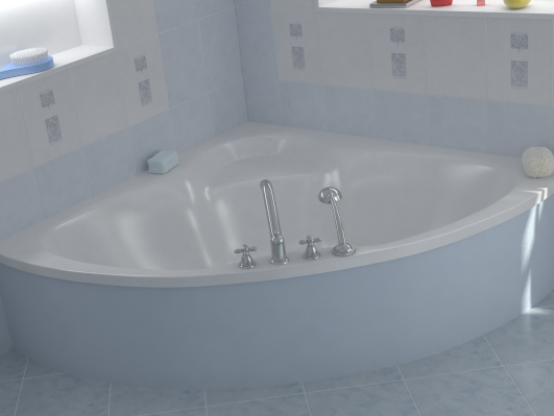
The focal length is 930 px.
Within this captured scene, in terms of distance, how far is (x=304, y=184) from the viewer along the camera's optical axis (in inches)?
156

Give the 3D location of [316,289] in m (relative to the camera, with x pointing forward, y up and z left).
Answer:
(3.04, -0.27, -0.13)

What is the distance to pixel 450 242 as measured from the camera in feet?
10.2

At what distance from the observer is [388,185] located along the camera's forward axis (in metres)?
3.86

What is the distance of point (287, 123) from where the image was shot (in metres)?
4.31

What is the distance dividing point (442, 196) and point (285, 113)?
898 millimetres

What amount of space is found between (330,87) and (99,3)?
107 centimetres

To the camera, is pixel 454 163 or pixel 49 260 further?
pixel 454 163

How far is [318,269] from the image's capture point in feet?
9.86

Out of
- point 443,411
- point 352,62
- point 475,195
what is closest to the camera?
point 443,411

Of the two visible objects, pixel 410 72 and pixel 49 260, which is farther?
pixel 410 72

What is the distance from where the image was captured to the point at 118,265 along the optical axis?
369 cm

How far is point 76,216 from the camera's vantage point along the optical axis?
11.8 ft

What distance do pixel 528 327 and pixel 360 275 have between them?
717 mm

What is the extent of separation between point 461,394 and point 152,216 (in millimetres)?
1446

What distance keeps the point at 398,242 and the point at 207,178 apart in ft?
3.84

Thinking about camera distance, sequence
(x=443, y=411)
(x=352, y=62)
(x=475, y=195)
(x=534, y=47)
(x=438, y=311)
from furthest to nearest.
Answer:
(x=352, y=62) → (x=475, y=195) → (x=534, y=47) → (x=438, y=311) → (x=443, y=411)

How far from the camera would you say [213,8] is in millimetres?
4126

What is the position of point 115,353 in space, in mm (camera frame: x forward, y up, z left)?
(3207, -513, 566)

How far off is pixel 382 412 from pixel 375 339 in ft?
0.90

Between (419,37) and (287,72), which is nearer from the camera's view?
(419,37)

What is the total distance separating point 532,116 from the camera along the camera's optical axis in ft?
11.7

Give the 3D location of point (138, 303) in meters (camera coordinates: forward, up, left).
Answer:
(3.09, -0.32, 0.47)
